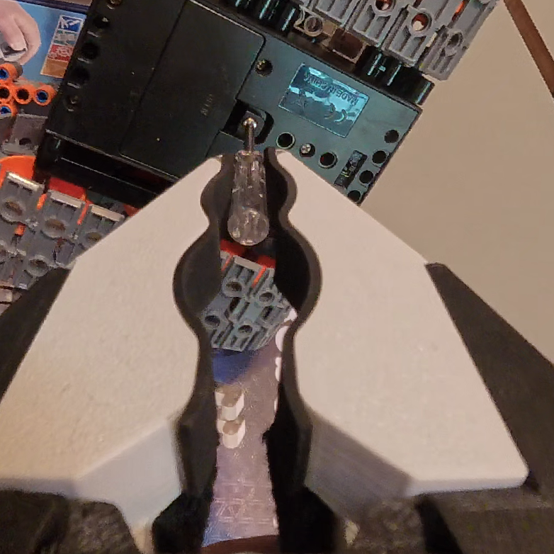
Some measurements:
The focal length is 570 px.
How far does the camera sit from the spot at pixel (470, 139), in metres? 0.414 m.
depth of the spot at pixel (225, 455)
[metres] 0.222 m.
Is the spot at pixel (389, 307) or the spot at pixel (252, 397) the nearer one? The spot at pixel (389, 307).
